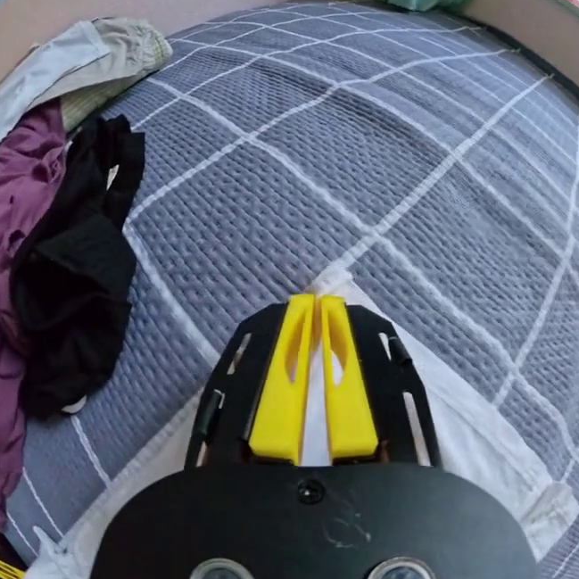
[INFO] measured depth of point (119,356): 18.3cm
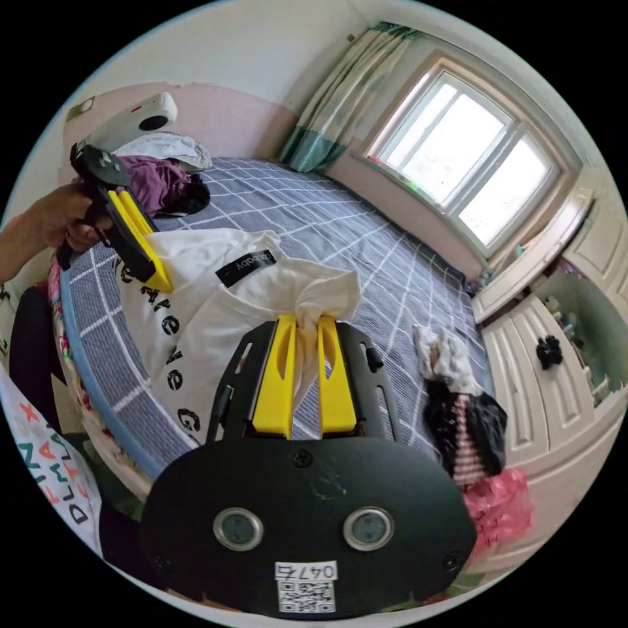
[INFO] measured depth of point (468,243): 124.2cm
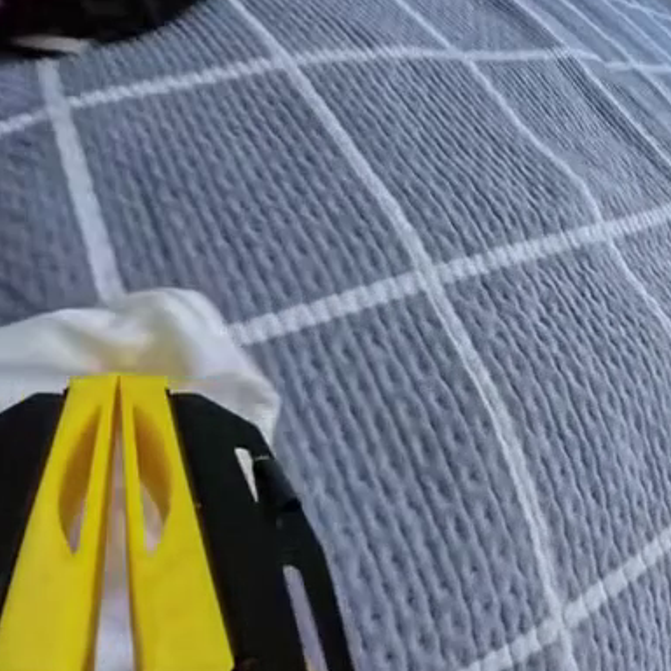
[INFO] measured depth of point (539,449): 24.1cm
